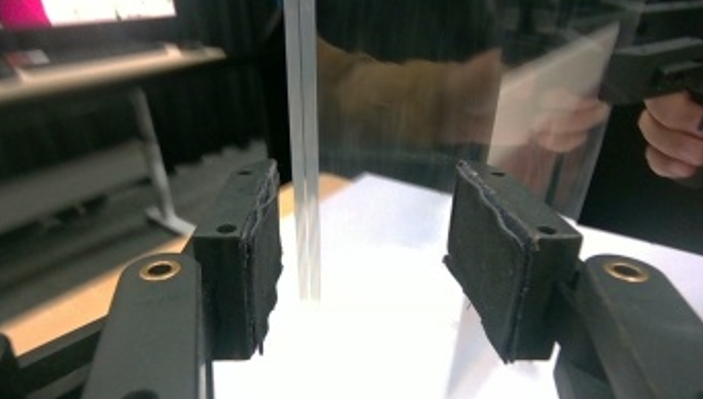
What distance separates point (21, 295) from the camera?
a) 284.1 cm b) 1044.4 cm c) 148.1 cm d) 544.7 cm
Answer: c) 148.1 cm
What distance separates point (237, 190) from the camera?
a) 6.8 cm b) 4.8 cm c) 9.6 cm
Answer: c) 9.6 cm
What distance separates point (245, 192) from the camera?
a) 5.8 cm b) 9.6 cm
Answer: b) 9.6 cm
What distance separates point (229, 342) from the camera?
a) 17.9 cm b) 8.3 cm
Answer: b) 8.3 cm
